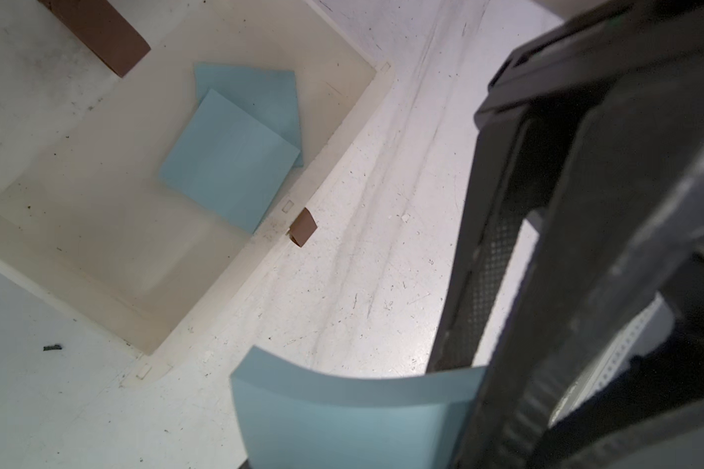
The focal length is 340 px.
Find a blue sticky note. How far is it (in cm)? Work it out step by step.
Pixel: (229, 162)
Edge pixels: (202, 205), (257, 120)
Apparent span = √((257 - 202)² + (205 - 120)²) = 101 px
Physical span ≈ 7.7 cm
Distance = focal length · physical span / apparent span = 340 · 7.7 / 101 = 25.9 cm
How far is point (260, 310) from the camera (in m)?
0.279
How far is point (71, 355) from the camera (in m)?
0.238
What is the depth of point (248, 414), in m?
0.070
